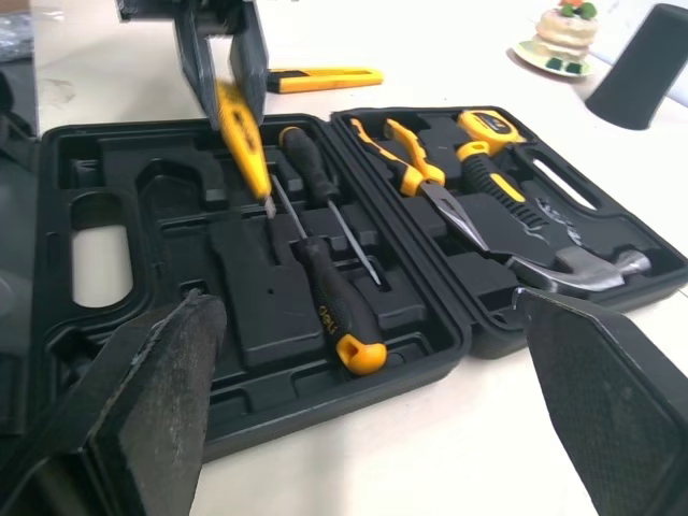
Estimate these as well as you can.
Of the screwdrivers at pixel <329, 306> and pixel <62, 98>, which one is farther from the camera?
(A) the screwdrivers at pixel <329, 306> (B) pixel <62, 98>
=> (B) pixel <62, 98>
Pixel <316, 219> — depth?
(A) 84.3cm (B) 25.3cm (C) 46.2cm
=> (B) 25.3cm
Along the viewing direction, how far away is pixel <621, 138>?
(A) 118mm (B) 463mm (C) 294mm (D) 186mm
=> (B) 463mm
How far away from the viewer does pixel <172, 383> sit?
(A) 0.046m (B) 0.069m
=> (B) 0.069m
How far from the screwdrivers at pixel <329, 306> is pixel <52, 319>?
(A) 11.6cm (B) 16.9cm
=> (A) 11.6cm
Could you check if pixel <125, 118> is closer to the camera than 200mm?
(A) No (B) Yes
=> (A) No
